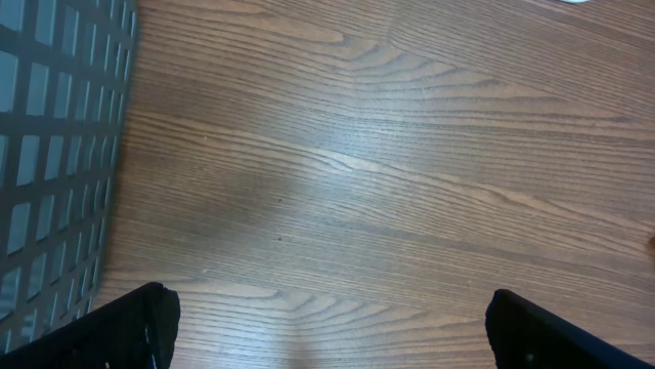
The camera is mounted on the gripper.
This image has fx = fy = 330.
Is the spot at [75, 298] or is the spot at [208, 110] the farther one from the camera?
The spot at [208, 110].
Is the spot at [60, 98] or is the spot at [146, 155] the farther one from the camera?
The spot at [146, 155].
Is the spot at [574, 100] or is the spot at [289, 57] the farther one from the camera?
The spot at [574, 100].
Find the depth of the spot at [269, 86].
About 13.4 in.
